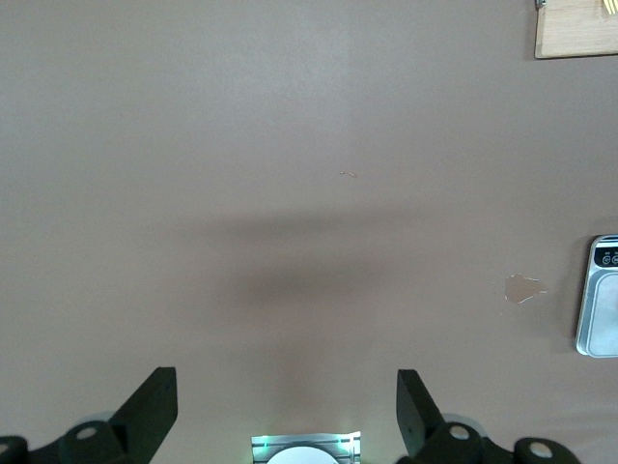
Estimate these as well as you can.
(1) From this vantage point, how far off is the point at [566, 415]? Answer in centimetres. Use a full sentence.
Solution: The distance between the lens and the point at [566, 415] is 66.0 centimetres.
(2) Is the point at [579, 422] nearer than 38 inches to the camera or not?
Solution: Yes.
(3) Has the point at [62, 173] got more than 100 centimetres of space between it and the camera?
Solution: No.
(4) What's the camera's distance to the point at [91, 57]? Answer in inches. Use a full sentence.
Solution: The camera sees the point at [91, 57] at a depth of 19.5 inches.
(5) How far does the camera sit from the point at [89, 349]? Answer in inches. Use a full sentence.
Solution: The camera is separated from the point at [89, 349] by 24.1 inches.
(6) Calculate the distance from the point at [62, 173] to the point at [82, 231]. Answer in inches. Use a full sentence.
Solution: A straight line from the point at [62, 173] to the point at [82, 231] would be 3.5 inches long.
